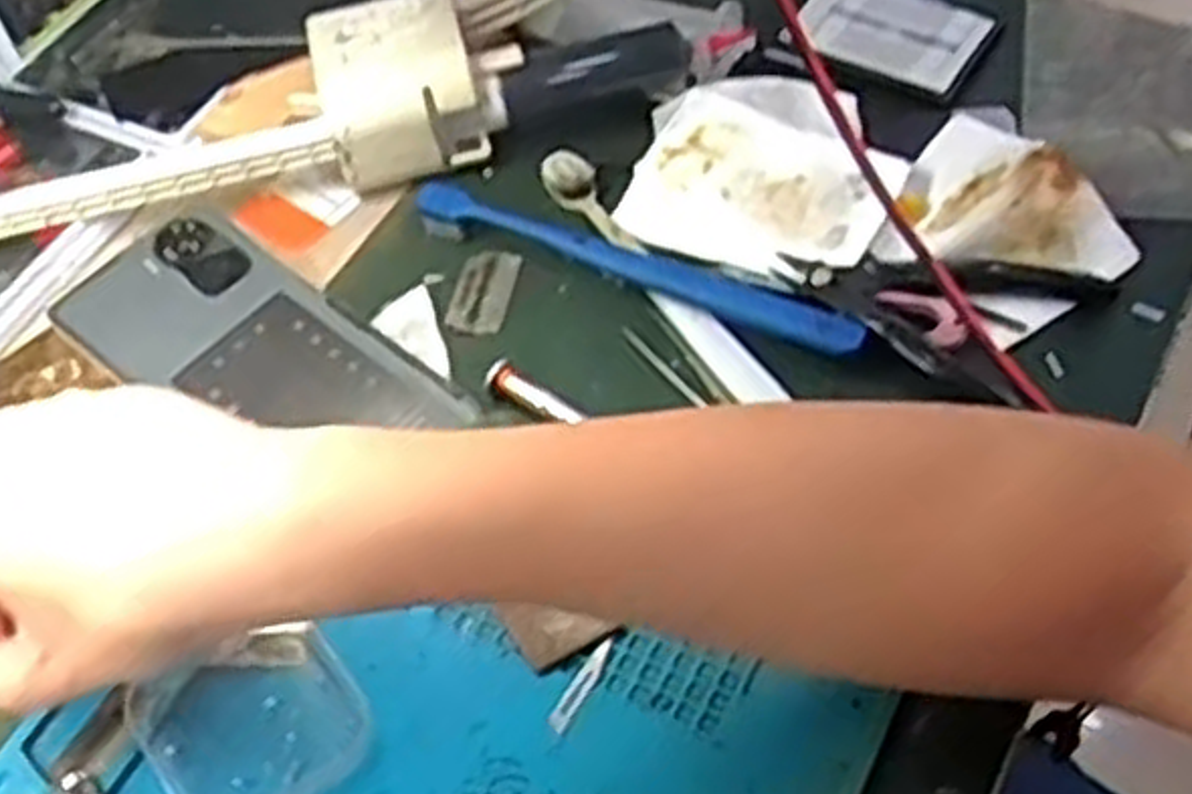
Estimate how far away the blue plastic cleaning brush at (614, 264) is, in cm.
50.6
